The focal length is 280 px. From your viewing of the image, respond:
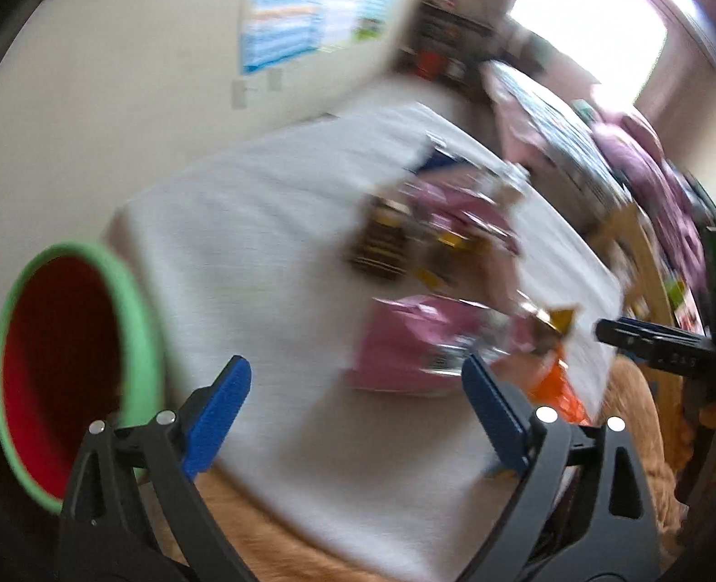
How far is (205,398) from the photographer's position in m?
0.077

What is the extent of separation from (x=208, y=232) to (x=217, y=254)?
2.9cm

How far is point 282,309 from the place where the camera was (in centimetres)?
20.7

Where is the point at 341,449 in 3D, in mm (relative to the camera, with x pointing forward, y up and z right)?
(166, -106, -11)

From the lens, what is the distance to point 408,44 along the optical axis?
5.345 feet

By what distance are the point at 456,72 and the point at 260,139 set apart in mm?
2437

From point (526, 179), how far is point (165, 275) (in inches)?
17.52

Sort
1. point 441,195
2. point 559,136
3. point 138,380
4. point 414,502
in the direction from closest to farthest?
point 138,380 → point 414,502 → point 441,195 → point 559,136

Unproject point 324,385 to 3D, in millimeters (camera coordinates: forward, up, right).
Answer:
(186, -66, -23)

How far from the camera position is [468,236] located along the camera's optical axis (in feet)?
0.776

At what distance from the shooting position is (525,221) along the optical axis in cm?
33.4

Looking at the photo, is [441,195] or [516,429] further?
[441,195]

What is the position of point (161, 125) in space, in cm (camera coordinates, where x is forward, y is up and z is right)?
(38.9, 33.1, -40.1)

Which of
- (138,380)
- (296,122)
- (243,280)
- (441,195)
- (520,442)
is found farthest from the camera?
(296,122)

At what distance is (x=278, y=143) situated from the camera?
0.306 m

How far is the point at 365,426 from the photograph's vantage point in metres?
0.177

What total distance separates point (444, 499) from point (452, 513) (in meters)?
0.015

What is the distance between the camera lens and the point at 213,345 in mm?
181

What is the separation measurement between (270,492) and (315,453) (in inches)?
1.65

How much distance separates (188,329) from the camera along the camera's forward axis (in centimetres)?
18.1

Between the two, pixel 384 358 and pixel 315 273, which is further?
pixel 315 273

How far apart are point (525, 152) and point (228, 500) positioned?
2.436ft

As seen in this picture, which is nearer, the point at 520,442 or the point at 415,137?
the point at 520,442
